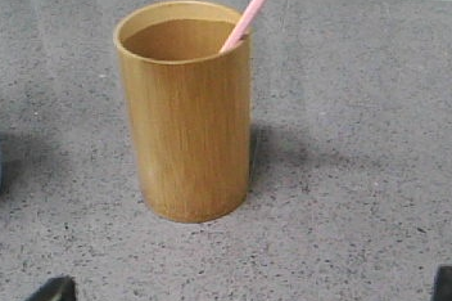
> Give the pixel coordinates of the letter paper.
no letter paper in view
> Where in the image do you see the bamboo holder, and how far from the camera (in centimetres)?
(x=186, y=109), 36.9 centimetres
